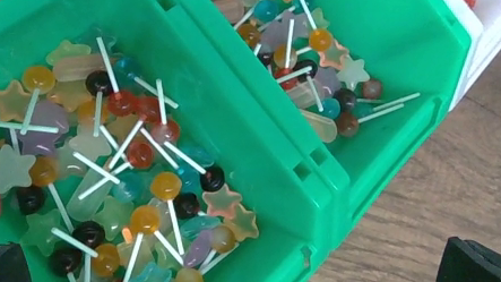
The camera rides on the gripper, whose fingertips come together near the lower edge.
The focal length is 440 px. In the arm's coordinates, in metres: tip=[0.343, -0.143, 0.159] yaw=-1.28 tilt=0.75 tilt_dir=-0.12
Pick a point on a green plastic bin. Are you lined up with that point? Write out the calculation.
Green plastic bin: pixel (387, 13)
Where the gripper would land, going straight down: (143, 239)
Offset right in the image ≈ 0.128 m
Offset up in the image ≈ 0.121 m
Image right, in the arm's axes = (cos(yaw), sin(yaw)) = (cos(-1.28), sin(-1.28)) = (0.287, -0.958)
Image up, in the arm's axes = (-sin(yaw), cos(yaw)) = (0.958, 0.287)
Move = offset right * image right + offset up * image up = 0.128 * (0.287, -0.958) + 0.121 * (0.958, 0.287) = (0.153, -0.088) m
New position = tip + move = (0.343, -0.143) + (0.153, -0.088) = (0.496, -0.231) m
Distance to move = sqrt(0.153^2 + (-0.088)^2) = 0.177 m
Lined up (within 0.02 m)? 0.177 >= 0.02, so no
